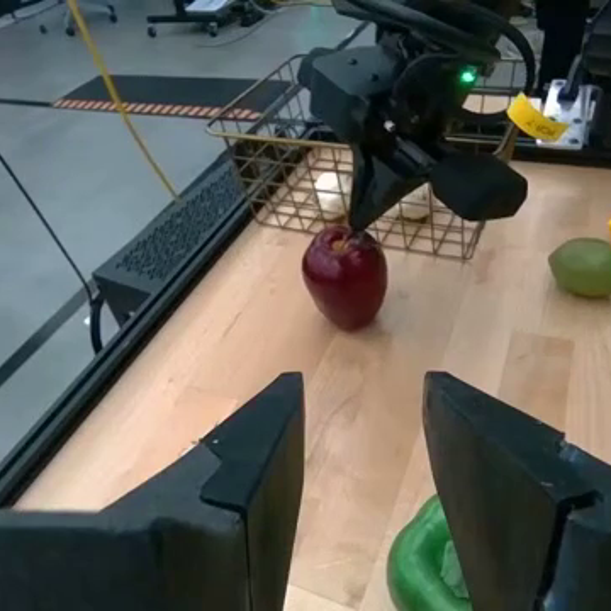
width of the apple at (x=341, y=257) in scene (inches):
3
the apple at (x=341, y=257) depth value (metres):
0.44
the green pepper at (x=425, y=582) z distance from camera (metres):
0.25
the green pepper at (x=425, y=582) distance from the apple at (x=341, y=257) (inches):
10
